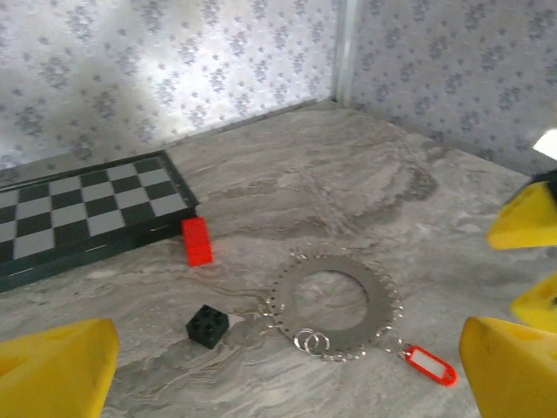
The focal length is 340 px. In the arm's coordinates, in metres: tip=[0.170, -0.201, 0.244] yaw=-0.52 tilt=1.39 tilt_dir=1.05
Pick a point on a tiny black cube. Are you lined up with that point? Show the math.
Tiny black cube: pixel (207, 326)
Spot straight below the gripper: below the image
Offset right in the image ≈ -0.074 m
Offset up in the image ≈ 0.149 m
Image right, in the arm's axes = (cos(yaw), sin(yaw)) = (cos(-0.52), sin(-0.52)) = (0.868, -0.497)
Image up, in the arm's axes = (-sin(yaw), cos(yaw)) = (0.497, 0.868)
Move = offset right × image right + offset up × image up = -0.074 × (0.868, -0.497) + 0.149 × (0.497, 0.868) = (0.010, 0.166) m
Goal = tip + move = (0.170, -0.201) + (0.010, 0.166) = (0.180, -0.035) m
Length of the move = √(0.010² + 0.166²) = 0.166 m
Lined up (within 0.02 m)? 0.166 ≥ 0.02, so no
